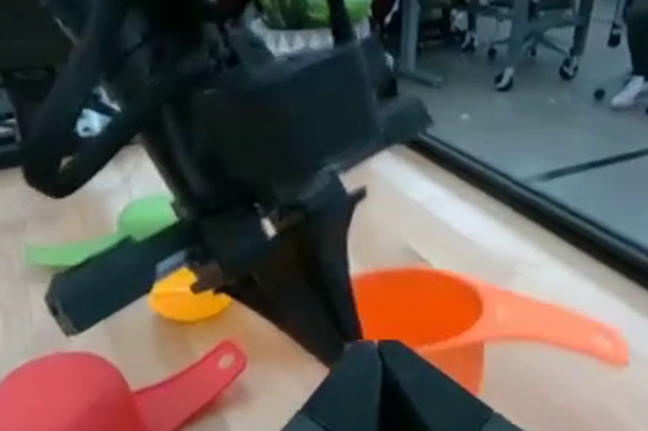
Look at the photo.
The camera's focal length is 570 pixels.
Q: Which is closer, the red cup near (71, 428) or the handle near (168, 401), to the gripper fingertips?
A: The red cup.
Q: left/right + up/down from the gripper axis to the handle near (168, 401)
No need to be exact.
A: Left: 9cm, then down: 12cm.
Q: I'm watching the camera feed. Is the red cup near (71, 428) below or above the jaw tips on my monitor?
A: Below.
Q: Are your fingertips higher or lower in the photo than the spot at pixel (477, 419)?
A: Higher.
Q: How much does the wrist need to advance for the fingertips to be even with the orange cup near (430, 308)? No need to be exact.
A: 17cm.
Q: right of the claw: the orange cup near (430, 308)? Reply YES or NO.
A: YES.
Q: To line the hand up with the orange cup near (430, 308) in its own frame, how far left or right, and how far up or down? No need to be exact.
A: Right: 5cm, then down: 7cm.
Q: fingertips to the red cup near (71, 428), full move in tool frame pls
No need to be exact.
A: Left: 12cm, then down: 10cm, then forward: 12cm.
